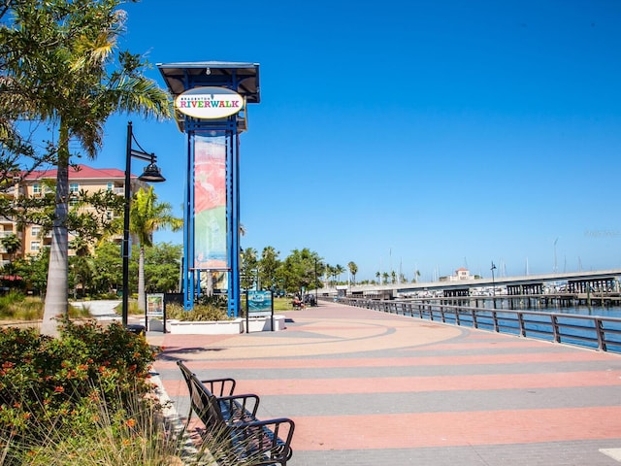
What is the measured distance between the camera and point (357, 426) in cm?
689

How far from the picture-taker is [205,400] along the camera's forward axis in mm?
5156

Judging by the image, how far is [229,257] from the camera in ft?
77.9

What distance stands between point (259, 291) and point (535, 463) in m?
17.4

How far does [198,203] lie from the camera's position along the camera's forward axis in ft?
76.9

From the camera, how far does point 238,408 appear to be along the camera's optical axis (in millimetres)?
6129

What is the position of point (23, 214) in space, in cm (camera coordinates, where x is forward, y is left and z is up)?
(620, 330, 22)

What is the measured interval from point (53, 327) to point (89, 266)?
5188cm

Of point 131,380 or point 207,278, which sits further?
point 207,278

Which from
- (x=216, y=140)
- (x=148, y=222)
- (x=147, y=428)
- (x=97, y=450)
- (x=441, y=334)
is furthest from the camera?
(x=148, y=222)

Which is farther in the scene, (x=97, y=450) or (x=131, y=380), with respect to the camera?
(x=131, y=380)

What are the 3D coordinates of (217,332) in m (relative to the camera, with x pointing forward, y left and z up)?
(20.88, 3.59, -3.85)

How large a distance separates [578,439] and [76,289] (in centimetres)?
6423

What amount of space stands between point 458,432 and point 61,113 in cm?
593

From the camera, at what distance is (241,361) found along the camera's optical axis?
13.0m

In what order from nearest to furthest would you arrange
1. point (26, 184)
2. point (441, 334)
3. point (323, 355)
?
point (26, 184) < point (323, 355) < point (441, 334)

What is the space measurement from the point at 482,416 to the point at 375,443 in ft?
6.40

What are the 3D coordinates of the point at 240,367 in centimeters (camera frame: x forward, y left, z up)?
(1199, 156, -299)

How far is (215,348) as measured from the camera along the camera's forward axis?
1608 cm

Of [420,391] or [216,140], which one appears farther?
[216,140]

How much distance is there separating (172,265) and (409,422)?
63.6 metres

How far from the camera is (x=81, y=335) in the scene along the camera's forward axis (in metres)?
7.36

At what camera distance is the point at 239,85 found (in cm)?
2544
